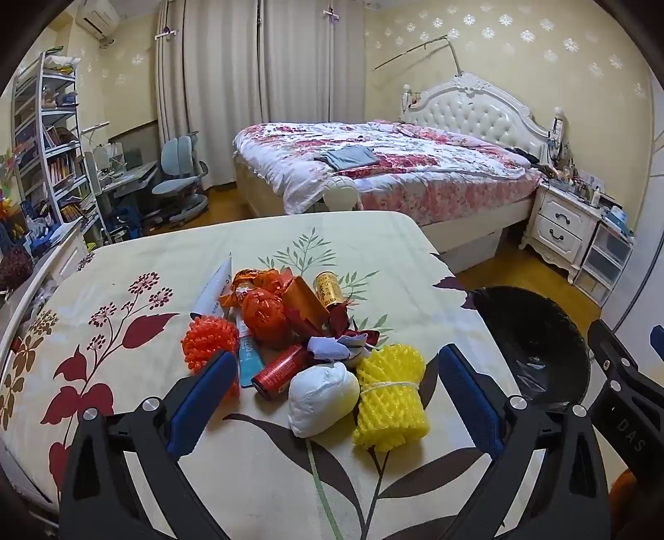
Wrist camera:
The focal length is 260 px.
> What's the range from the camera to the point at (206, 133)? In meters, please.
2.135 meters
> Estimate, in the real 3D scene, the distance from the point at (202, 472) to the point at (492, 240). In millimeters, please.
1664 millimeters
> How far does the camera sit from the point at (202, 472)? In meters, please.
0.128 meters
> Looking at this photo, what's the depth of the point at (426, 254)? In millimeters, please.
354 millimeters
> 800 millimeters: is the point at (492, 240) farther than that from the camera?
yes
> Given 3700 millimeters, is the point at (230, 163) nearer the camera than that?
yes
